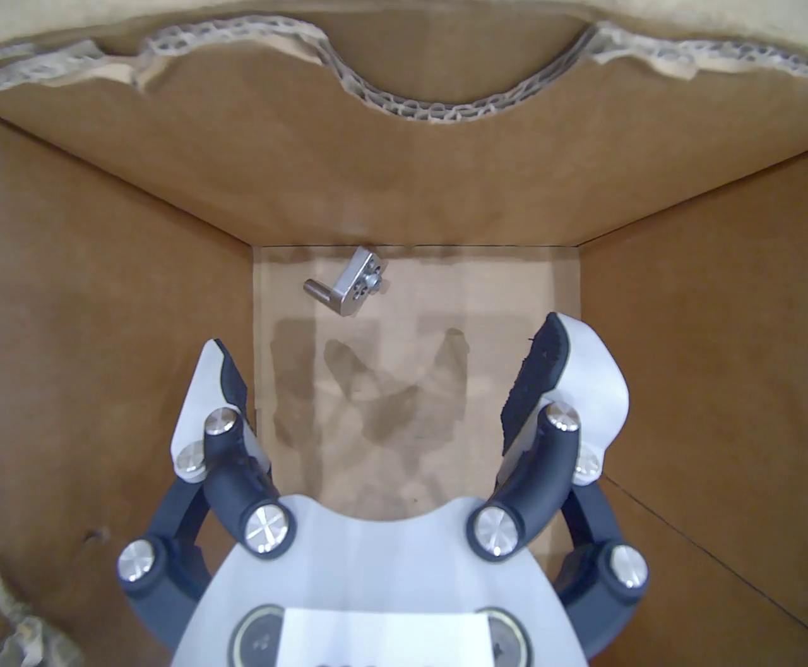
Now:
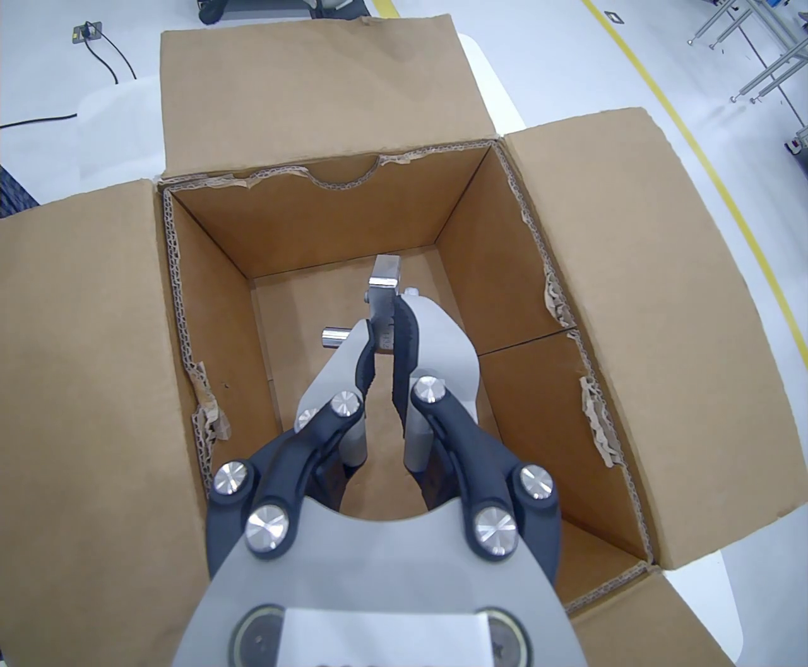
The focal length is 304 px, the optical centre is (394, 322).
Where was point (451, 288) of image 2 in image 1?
hidden
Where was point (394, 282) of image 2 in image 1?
moved
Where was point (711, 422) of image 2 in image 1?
out of view
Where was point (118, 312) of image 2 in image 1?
out of view
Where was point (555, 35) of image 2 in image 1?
out of view
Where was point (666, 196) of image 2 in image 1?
out of view
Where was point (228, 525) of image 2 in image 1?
on the gripper
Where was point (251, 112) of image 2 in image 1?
out of view
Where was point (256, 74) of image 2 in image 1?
out of view
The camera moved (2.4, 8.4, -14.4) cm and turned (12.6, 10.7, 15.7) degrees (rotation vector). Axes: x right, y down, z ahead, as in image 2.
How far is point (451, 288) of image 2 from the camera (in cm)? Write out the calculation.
Match in image 1: hidden, so can't triangulate
Depth ≈ 35.3 cm
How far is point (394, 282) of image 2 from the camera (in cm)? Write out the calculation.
Match in image 1: it moved, so can't triangulate
Depth ≈ 12.1 cm
